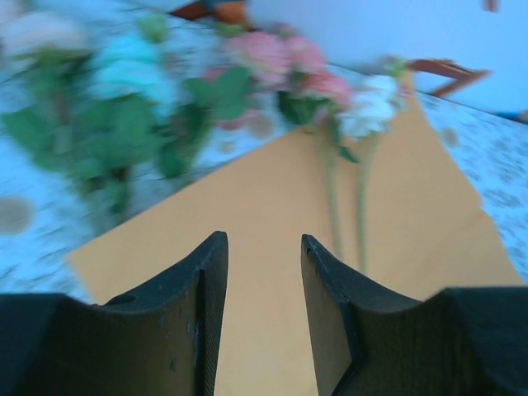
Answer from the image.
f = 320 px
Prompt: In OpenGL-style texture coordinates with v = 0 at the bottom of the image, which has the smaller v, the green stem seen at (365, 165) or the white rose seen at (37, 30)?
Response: the green stem

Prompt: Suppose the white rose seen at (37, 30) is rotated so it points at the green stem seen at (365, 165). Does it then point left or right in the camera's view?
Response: right

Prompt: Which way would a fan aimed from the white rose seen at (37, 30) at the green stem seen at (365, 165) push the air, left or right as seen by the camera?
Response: right

